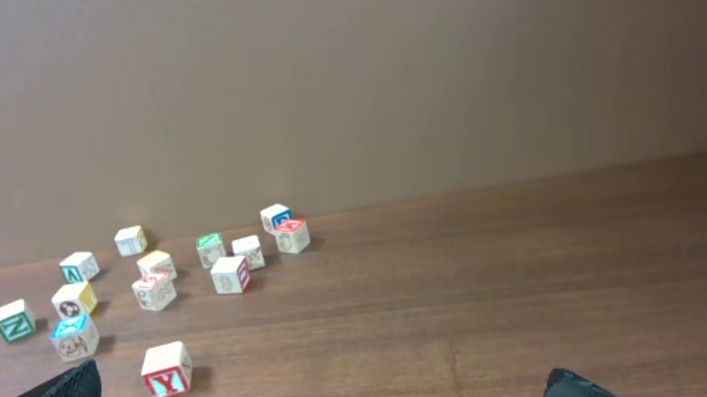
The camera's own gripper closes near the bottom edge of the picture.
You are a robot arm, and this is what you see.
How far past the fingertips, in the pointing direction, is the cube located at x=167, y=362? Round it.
Something like 21 centimetres.
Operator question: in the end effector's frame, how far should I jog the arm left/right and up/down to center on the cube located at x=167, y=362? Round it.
It's 13 centimetres left and 18 centimetres down in the gripper's frame.
